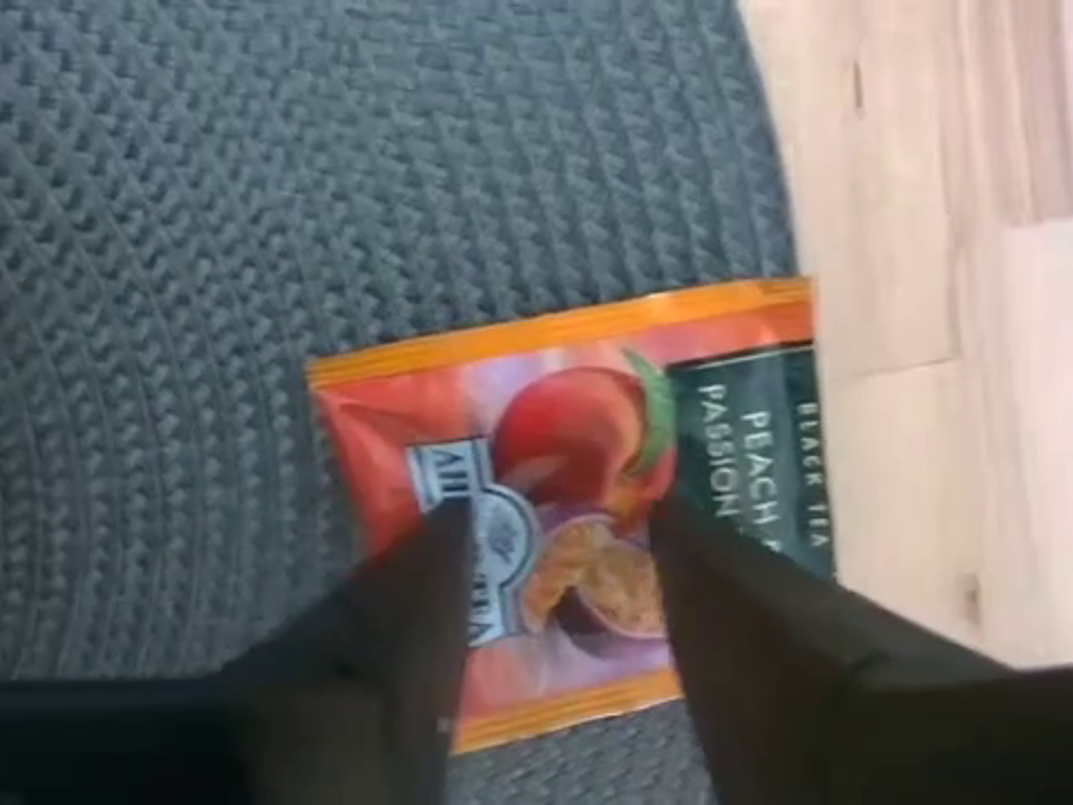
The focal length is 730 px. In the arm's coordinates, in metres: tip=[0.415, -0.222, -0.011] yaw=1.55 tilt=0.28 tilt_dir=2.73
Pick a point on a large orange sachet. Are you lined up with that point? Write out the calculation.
Large orange sachet: at (564, 414)
Going straight down, the gripper lands at: (571, 530)
Gap right in the picture ≈ -0.004 m
Gap up in the picture ≈ 0.019 m
Picture right, in the arm's axes = (cos(yaw), sin(yaw)) = (cos(1.55), sin(1.55)) = (0.021, 1.000)
Picture up, in the arm's axes = (-sin(yaw), cos(yaw)) = (-1.000, 0.021)
Move = gap right × picture right + gap up × picture up = -0.004 × (0.021, 1.000) + 0.019 × (-1.000, 0.021) = (-0.019, -0.004) m
Goal = tip + move = (0.415, -0.222) + (-0.019, -0.004) = (0.396, -0.226) m
Distance to move = √((-0.019)² + (-0.004)²) = 0.019 m
Lined up (within 0.02 m)? 0.019 < 0.02, so yes
